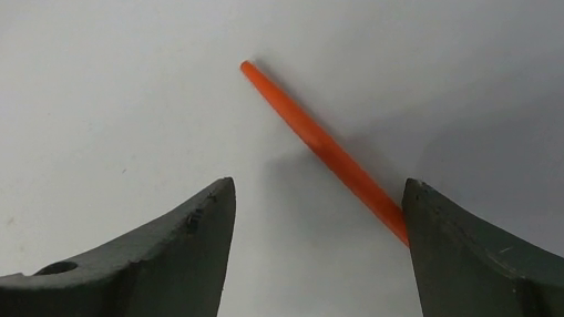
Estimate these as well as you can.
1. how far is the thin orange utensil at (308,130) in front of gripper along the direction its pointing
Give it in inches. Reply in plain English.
Moving straight along its axis, the tool tip reaches the level of the thin orange utensil at (308,130) after 1.1 in.
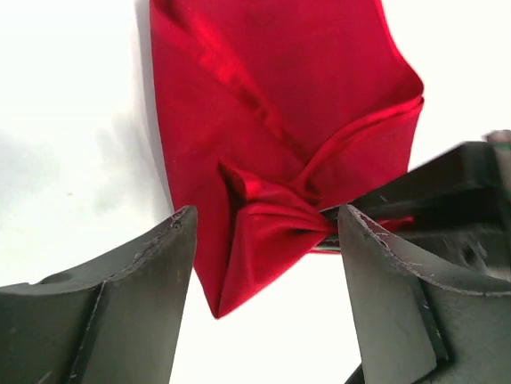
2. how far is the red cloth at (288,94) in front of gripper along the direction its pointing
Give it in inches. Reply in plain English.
Moving straight along its axis, the tool tip reaches the level of the red cloth at (288,94) after 4.1 in.
